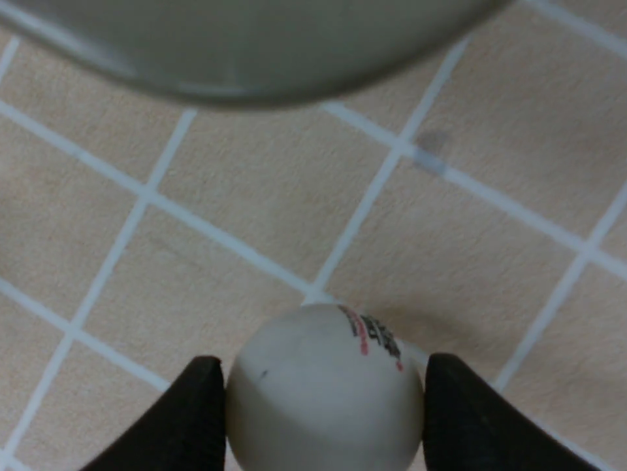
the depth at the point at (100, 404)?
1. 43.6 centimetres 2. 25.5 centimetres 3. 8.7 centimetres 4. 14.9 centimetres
4
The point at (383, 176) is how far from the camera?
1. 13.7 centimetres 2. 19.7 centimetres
1
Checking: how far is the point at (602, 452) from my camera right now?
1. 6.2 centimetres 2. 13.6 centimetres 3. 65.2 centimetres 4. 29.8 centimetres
2
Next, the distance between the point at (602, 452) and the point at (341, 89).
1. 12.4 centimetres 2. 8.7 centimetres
1
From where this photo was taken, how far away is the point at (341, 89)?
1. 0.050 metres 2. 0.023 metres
1
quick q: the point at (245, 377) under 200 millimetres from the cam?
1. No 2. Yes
2
